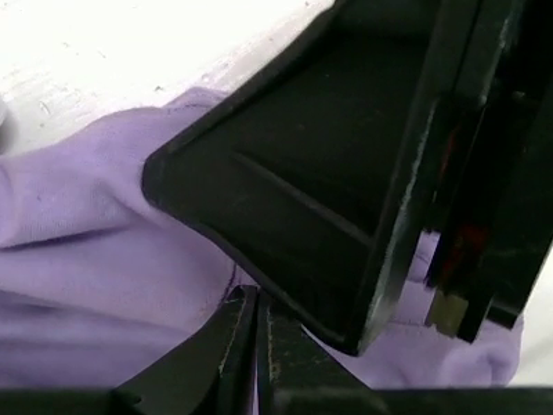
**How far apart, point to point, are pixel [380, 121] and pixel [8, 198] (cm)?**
About 11.1 centimeters.

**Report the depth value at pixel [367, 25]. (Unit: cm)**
About 9.8 centimeters.

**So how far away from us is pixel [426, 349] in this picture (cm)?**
About 23.5 centimeters.

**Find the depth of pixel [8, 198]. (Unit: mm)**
About 156 millimeters.

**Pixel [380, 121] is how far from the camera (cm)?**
About 10.5 centimeters.

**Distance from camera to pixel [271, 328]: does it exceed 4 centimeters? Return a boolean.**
True

